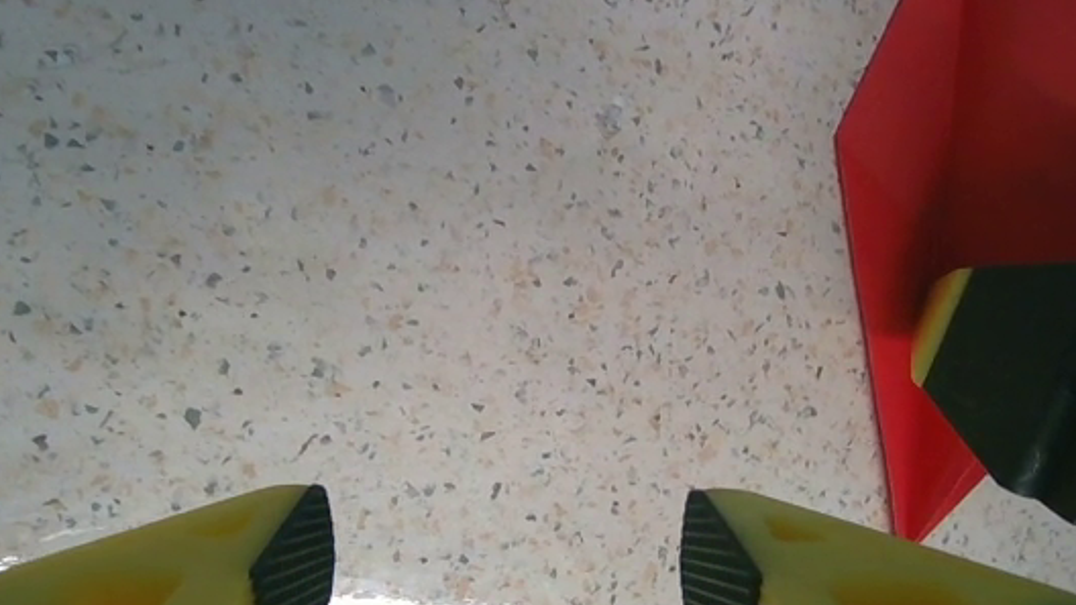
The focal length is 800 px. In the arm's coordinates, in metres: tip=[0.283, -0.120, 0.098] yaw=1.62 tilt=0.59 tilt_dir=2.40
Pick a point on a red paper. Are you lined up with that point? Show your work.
Red paper: pixel (991, 139)
Spot straight below the gripper: (333, 365)
Error right in the picture ≈ 0.202 m
Error up in the picture ≈ 0.053 m
Picture right, in the arm's axes = (cos(yaw), sin(yaw)) = (cos(1.62), sin(1.62)) = (-0.049, 0.999)
Picture up, in the arm's axes = (-sin(yaw), cos(yaw)) = (-0.999, -0.049)
Move = error right × picture right + error up × picture up = 0.202 × (-0.049, 0.999) + 0.053 × (-0.999, -0.049) = (-0.063, 0.199) m
Target = tip + move = (0.283, -0.120) + (-0.063, 0.199) = (0.220, 0.079) m
Length of the move = √((-0.063)² + 0.199²) = 0.209 m
Lined up (within 0.02 m)? 0.209 ≥ 0.02, so no
